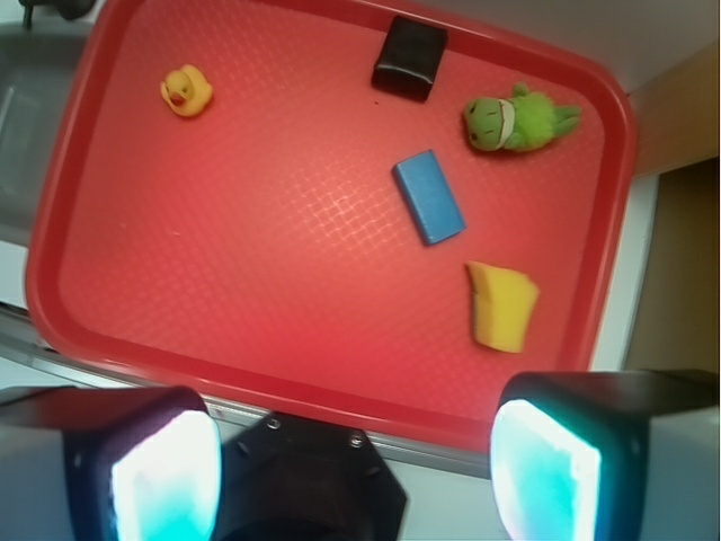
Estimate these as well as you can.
Operator: Scanning sideways across the image, starting from which edge, left or right, would the green plush toy turn up sooner?
Robot: right
Operator: If the yellow rubber duck slid into the blue block at pixel column 419, row 175, which way would the blue block at pixel column 419, row 175 get knocked from the camera's view, right or left?
Robot: right
Operator: If someone viewed this photo upside down, would the blue block at pixel column 419, row 175 look higher than the black block at pixel column 409, row 61 to them?
Robot: yes
Operator: If a sheet slid horizontally across the camera's lens and covered the black block at pixel column 409, row 61 before the yellow rubber duck, which side did it come in from, left or right?
Robot: right
Operator: To set a sponge in the same half of the image as the yellow sponge, should the robot put it in the right or left half?
Robot: right
